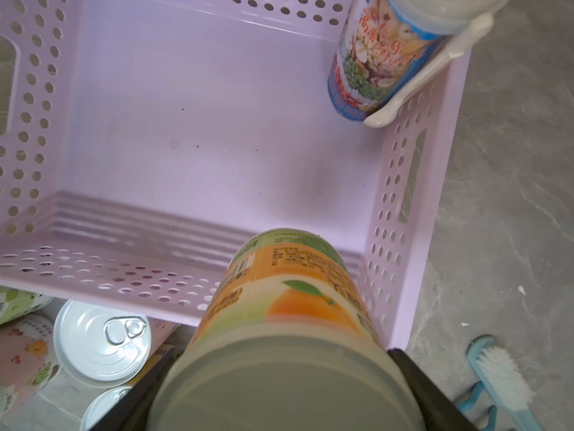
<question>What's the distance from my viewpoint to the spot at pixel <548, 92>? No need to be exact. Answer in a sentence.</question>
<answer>The depth is 26 centimeters.</answer>
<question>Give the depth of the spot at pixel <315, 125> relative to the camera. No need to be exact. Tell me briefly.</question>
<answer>Close to 25 centimeters.</answer>
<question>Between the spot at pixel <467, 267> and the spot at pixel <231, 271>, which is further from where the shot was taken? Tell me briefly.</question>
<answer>The spot at pixel <467, 267>, by depth.</answer>
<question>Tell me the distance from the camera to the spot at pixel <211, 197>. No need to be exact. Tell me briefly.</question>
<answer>Somewhere near 25 centimeters.</answer>
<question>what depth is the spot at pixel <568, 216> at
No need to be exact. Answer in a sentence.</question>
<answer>The depth is 26 centimeters.</answer>
